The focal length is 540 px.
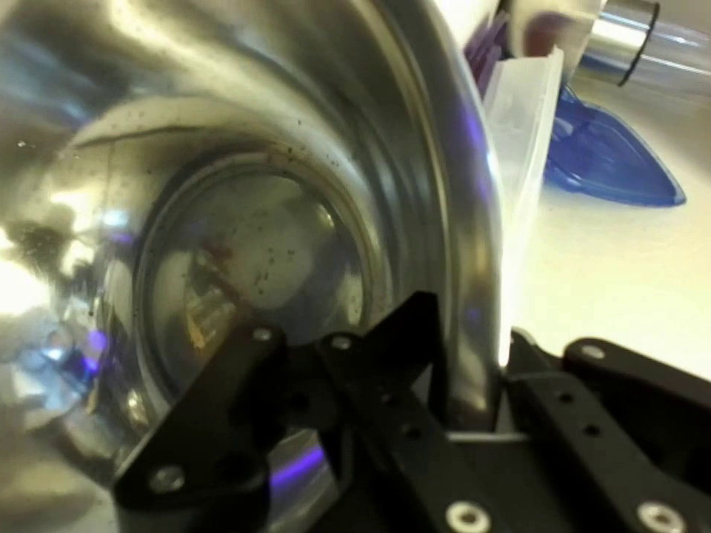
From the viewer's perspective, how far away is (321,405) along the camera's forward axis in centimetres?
10.8

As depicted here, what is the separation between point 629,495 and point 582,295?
48.9cm

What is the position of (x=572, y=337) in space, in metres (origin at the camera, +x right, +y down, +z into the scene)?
(0.195, 0.064, 0.497)

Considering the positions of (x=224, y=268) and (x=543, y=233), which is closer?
(x=224, y=268)

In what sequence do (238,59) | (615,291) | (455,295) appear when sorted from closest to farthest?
(455,295)
(238,59)
(615,291)

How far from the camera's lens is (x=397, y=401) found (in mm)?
98

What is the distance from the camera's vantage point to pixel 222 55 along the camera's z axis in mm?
195

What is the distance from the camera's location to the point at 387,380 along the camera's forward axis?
10.8cm

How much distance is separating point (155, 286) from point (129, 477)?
0.162 meters

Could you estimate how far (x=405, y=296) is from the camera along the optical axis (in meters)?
0.174

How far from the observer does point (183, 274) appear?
0.763 ft

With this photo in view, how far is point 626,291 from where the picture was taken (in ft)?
1.754

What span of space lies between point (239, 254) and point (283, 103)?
0.066 metres

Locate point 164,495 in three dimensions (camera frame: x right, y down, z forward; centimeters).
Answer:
(-2.8, 3.4, 8.0)

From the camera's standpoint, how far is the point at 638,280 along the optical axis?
543 millimetres

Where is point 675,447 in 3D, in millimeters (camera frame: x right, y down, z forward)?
(62, 35, 108)

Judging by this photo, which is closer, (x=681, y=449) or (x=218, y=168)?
(x=681, y=449)

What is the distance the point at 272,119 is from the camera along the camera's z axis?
20.7 centimetres

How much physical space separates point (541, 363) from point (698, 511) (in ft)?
0.159

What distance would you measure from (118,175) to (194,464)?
0.559 feet

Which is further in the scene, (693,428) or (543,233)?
(543,233)

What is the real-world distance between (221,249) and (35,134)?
8.4cm

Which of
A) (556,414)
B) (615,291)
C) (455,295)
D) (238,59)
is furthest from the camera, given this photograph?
(615,291)
